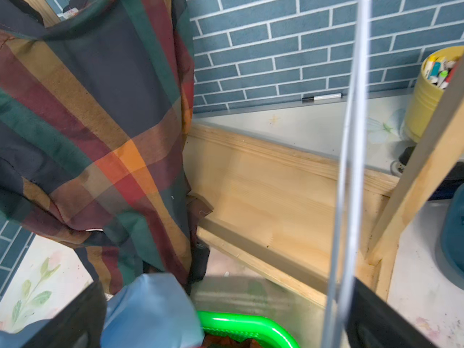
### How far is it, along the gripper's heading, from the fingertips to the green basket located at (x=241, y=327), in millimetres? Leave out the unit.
136

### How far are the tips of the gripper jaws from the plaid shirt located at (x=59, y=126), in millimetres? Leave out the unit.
332

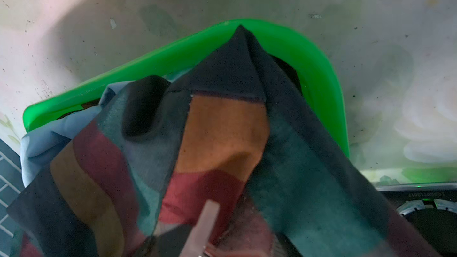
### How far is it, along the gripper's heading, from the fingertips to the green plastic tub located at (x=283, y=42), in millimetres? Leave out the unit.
73

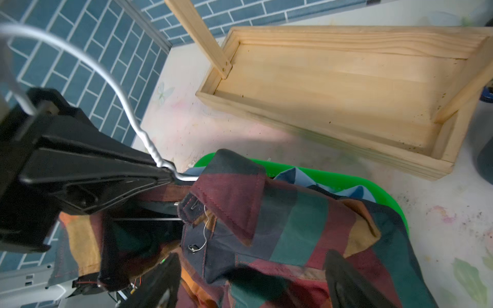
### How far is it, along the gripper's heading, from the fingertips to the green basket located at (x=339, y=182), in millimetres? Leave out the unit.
160

